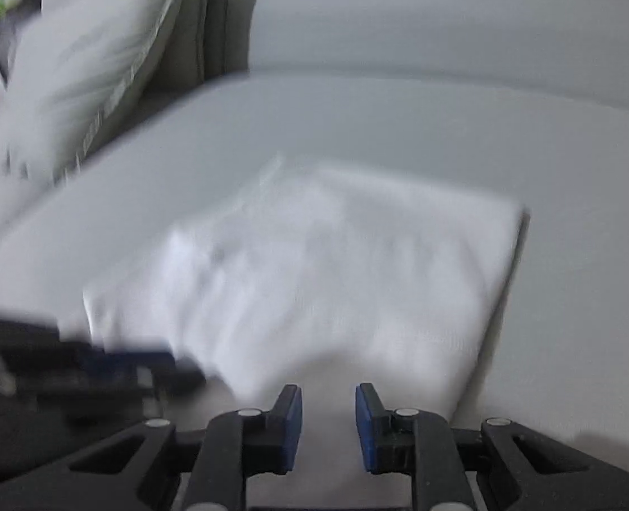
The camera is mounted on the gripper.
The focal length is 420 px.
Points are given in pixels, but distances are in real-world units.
How far do you reckon point <124, 274> is from point <508, 347>?
Approximately 27.0 cm.
How far do you reckon point <514, 88> is from point <480, 159>?
Approximately 21.2 cm.
How far do you reckon point <251, 349> is from point <554, 352>?
Approximately 16.3 cm.
Estimate the distance between the camera and point <480, 159>.
It's about 34.8 cm away.
When you look at this picture and think about how far things are from the camera, which would you say is nearer, point <514, 88> or point <124, 274>?
It looks like point <124, 274> is nearer.
Depth to point <251, 349>, please.
Roughly 22.4 cm from the viewpoint.
